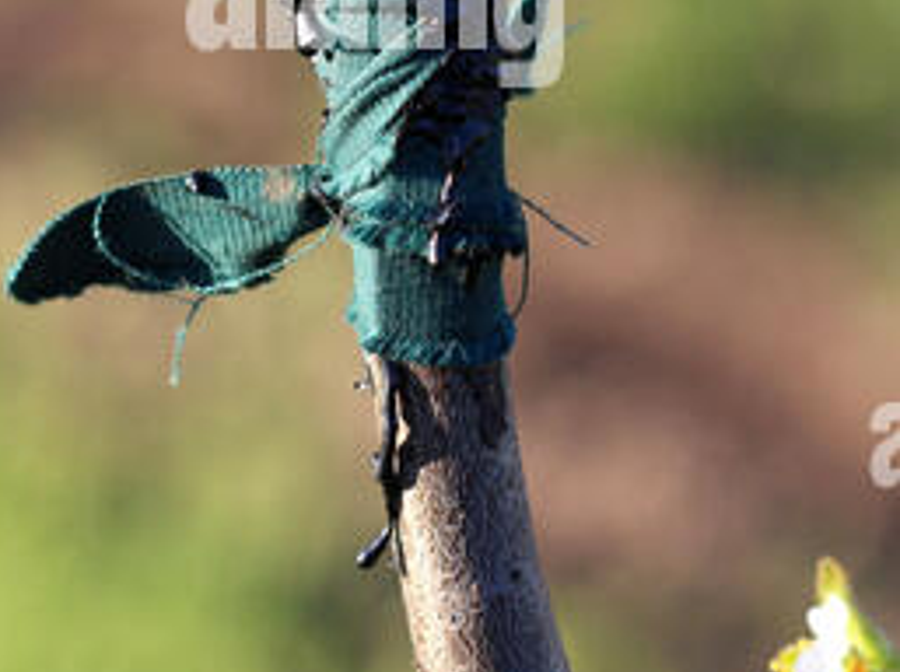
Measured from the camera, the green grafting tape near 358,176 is 38.6 centimetres away.
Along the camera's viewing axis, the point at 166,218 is 40.3 centimetres out.
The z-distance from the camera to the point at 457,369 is 38.3 centimetres.
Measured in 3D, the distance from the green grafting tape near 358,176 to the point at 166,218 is 3.2 centimetres.
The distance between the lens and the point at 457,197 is 38.4 centimetres.
